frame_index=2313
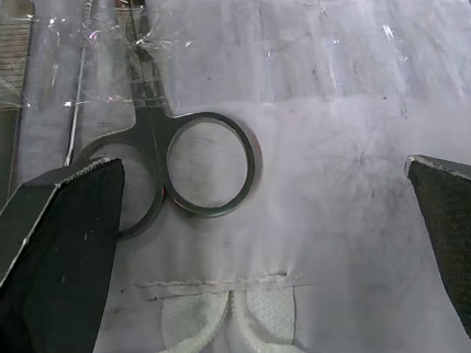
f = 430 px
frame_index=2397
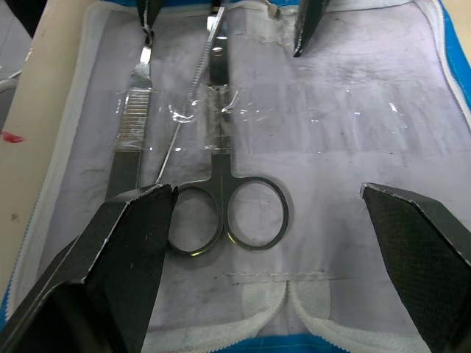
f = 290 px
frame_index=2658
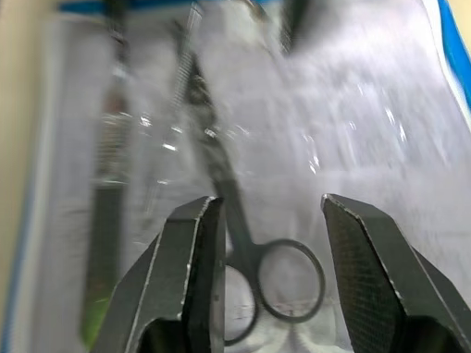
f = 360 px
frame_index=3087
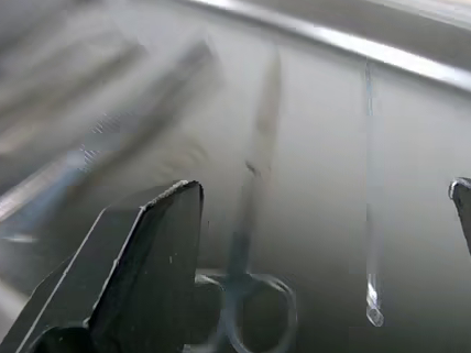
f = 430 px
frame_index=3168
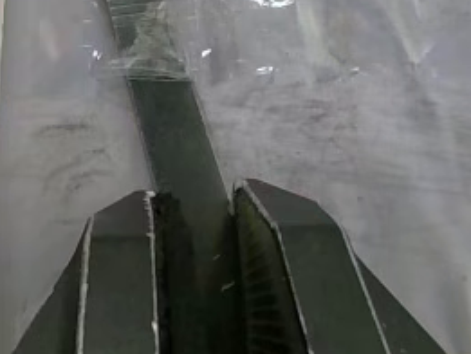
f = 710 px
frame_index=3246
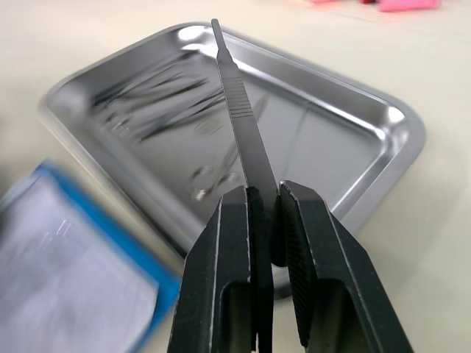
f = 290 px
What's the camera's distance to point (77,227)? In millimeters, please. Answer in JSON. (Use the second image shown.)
{"result_mm": 101}
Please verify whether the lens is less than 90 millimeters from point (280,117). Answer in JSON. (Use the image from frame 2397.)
{"result": false}
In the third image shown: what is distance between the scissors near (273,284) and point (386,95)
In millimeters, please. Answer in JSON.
{"result_mm": 89}
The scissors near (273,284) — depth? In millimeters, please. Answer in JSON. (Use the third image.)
{"result_mm": 119}
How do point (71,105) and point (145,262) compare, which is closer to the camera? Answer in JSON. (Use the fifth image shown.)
{"result": "point (145,262)"}
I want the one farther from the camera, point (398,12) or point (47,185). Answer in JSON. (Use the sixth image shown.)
{"result": "point (398,12)"}
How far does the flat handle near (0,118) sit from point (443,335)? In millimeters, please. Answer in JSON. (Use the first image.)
{"result_mm": 118}
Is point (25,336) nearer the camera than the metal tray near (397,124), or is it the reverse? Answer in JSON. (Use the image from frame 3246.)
{"result": "point (25,336)"}
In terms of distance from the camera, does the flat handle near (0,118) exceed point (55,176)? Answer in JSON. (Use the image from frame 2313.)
{"result": true}
